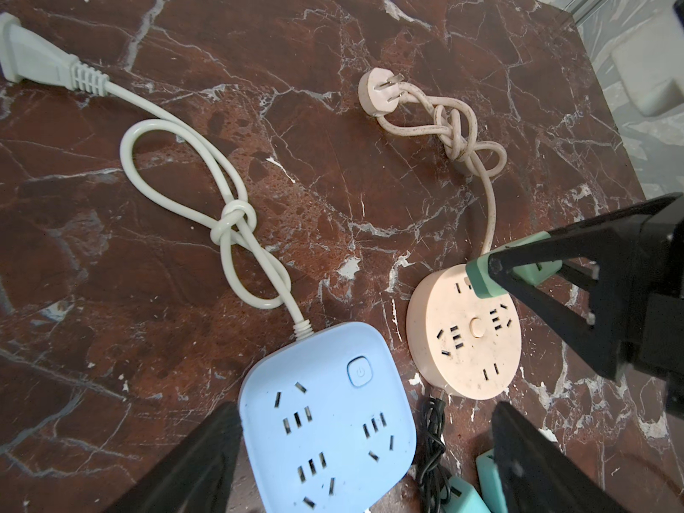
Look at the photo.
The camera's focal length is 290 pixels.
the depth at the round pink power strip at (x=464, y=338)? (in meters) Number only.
0.220

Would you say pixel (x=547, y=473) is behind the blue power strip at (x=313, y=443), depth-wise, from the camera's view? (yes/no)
no

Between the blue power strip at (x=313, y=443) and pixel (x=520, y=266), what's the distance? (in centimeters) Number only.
15.5

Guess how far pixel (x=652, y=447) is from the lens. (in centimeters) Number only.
30.4

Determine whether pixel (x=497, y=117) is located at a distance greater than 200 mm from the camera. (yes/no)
yes

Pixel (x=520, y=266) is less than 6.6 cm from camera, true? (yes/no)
no

